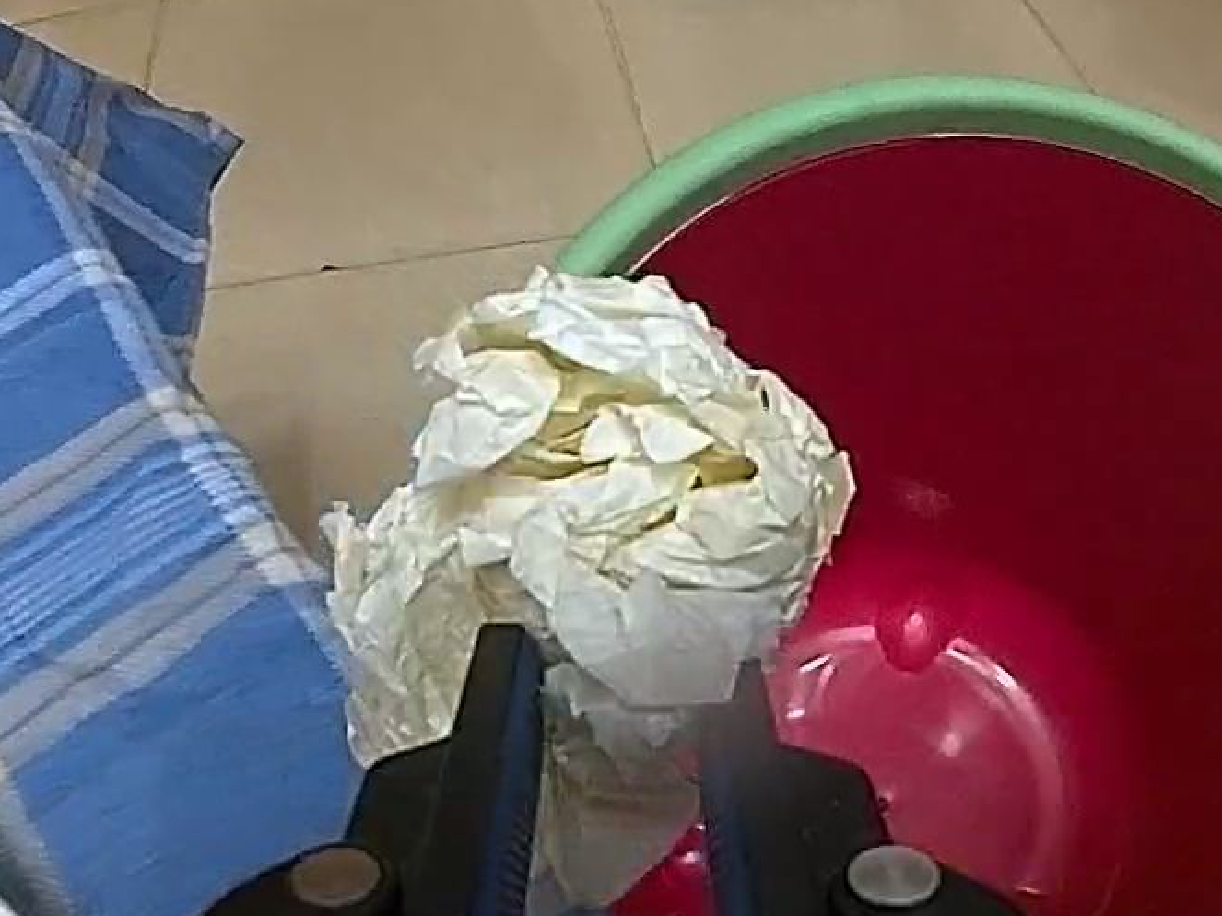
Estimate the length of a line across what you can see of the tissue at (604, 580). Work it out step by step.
Actual size: about 4.0 cm
Endpoints: (411, 472), (747, 660)
Size in pixels = sqrt((747 - 411)^2 + (660 - 472)^2) = 385 px
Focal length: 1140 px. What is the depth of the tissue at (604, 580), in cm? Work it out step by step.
Depth = focal length * actual size / size in pixels = 1140 * 4.0 / 385 = 11.8 cm
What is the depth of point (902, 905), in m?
0.072
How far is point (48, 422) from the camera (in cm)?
19.0
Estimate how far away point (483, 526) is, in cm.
11.1
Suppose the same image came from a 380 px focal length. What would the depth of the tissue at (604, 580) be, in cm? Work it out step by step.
Depth = focal length * actual size / size in pixels = 380 * 4.0 / 385 = 3.9 cm
